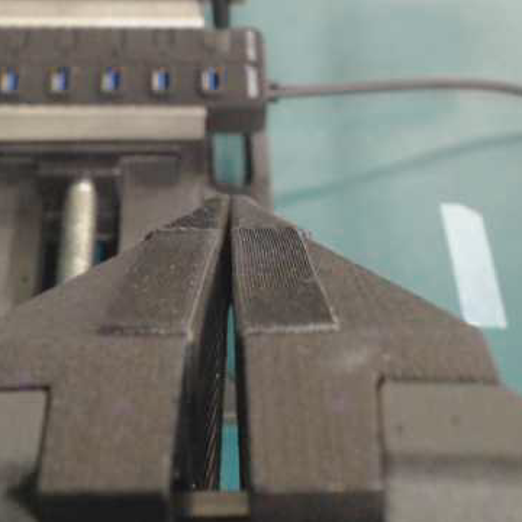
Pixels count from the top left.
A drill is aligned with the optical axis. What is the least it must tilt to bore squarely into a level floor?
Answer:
31°
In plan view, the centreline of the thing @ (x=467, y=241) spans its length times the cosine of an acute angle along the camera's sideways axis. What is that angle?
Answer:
86°
